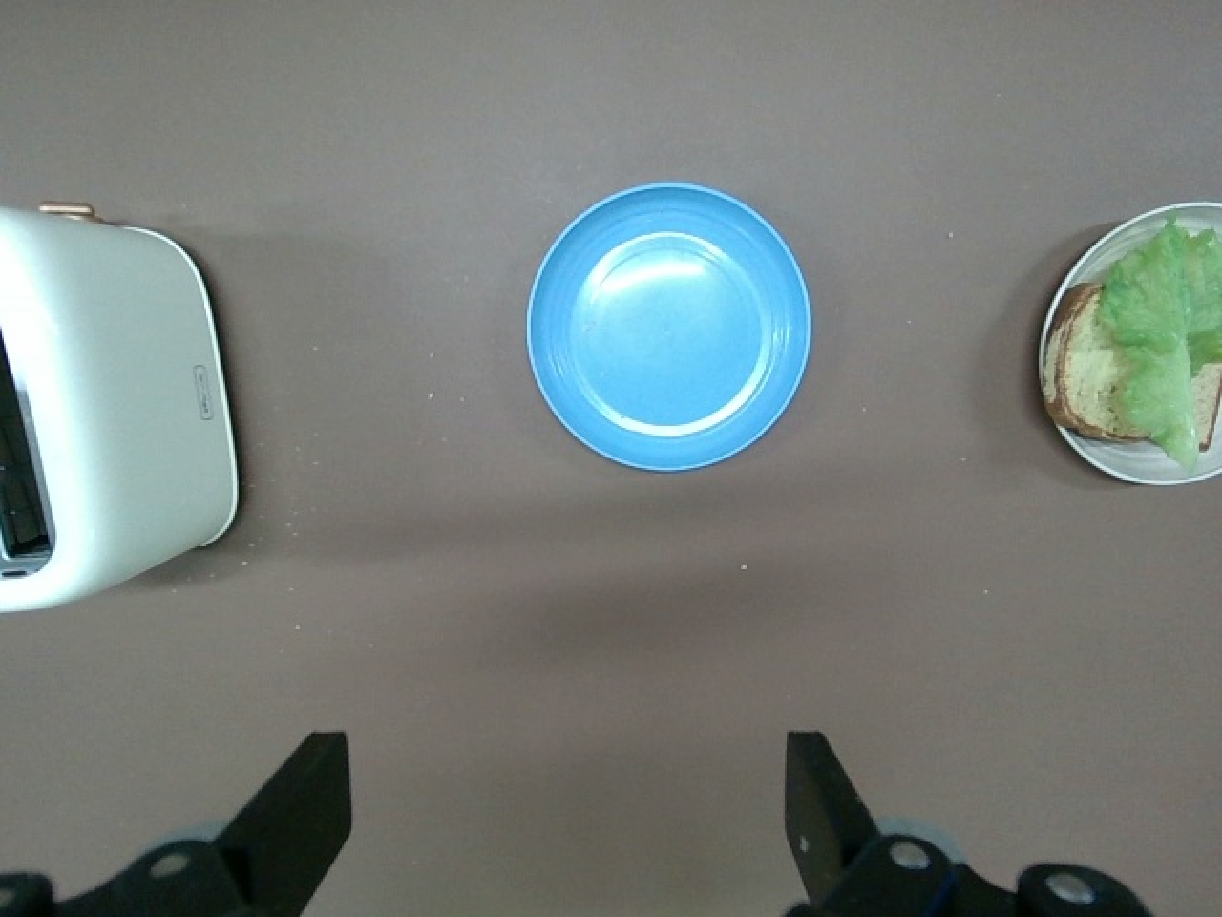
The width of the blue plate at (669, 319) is 20 cm.
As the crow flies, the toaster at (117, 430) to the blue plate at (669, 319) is 35 cm.
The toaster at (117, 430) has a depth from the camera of 42 cm.
